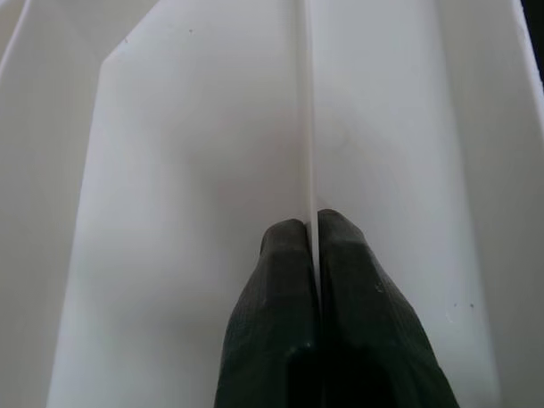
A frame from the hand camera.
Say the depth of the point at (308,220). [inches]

Roughly 3.1 inches.

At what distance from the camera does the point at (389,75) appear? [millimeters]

Roughly 122 millimeters.

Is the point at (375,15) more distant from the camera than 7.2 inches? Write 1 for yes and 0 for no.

0

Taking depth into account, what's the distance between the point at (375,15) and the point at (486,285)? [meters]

Roughly 0.101 meters.

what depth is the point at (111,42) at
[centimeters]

Roughly 17.5 centimeters.

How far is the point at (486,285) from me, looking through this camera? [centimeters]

Roughly 8.5 centimeters.

